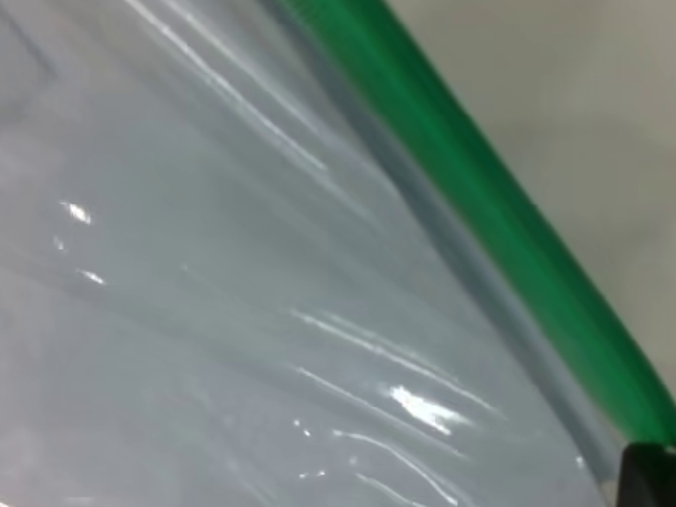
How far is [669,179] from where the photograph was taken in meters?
0.180

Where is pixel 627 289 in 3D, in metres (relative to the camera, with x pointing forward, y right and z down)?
(0.175, 0.059, 0.007)

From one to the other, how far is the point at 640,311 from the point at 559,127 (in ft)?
0.149

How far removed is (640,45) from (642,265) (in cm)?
5.2

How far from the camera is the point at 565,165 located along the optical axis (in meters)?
0.188

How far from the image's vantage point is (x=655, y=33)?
192 millimetres

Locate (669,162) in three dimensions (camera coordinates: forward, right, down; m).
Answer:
(0.181, 0.070, -0.019)

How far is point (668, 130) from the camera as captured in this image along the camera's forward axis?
0.603 feet

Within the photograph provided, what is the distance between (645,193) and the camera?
7.11 inches

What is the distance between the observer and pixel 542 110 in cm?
19.4

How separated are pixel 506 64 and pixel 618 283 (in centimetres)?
5.9

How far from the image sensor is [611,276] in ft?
0.585

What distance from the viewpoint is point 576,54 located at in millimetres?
196

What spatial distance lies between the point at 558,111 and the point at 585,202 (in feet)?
0.075

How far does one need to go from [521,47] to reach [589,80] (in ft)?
0.060

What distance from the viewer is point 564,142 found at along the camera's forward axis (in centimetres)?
19.0

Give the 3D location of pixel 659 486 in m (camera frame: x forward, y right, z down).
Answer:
(0.114, 0.043, 0.031)
